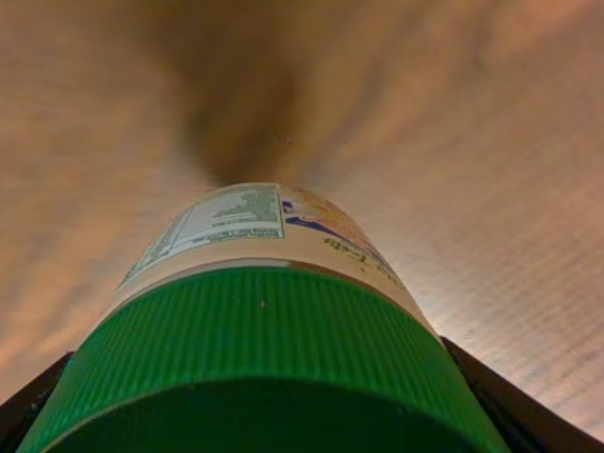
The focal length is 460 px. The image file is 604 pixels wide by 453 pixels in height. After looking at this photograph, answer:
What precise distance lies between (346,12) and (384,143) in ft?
0.16

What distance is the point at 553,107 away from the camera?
0.17m

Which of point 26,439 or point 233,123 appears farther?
point 233,123

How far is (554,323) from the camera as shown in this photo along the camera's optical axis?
201 millimetres

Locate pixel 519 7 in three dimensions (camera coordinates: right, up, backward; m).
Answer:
(0.073, 0.074, -0.163)

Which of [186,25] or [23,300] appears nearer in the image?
[186,25]

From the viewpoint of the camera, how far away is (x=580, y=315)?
200 millimetres

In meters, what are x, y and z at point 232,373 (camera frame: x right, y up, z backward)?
(-0.008, -0.017, -0.053)

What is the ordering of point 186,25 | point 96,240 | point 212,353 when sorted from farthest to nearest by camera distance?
point 96,240 → point 186,25 → point 212,353

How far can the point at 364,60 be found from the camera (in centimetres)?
16.5

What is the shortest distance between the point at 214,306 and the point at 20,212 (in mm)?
151

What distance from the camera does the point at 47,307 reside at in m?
0.19

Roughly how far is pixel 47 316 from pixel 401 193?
0.511 ft

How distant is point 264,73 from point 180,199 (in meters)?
0.06

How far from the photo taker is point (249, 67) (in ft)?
0.54

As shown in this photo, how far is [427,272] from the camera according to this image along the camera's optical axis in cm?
19.1

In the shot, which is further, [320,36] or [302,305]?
[320,36]

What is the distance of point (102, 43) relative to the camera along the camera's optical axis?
0.518 feet

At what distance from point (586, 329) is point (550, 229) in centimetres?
4.8

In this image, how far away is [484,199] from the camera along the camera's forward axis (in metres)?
0.18

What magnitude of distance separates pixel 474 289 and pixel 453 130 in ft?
0.21

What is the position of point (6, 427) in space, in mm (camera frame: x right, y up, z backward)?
(-42, -29, -61)

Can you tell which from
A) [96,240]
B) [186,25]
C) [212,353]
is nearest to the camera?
[212,353]
